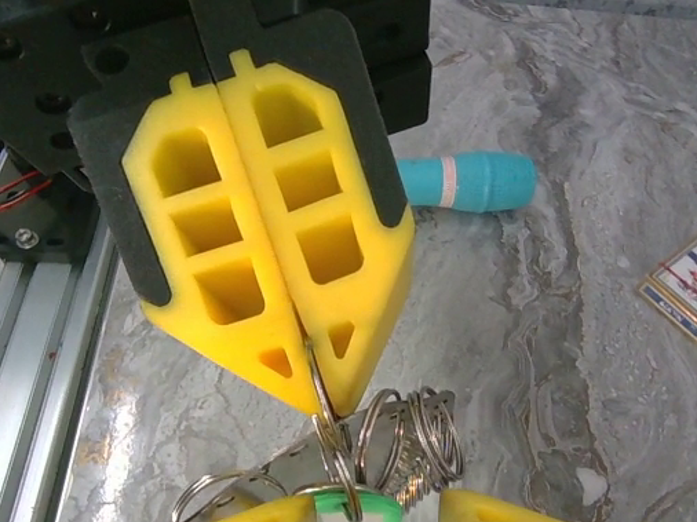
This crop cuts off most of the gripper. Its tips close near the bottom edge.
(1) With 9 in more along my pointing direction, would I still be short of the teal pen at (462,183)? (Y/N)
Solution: Y.
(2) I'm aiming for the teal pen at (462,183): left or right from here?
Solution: That's right.
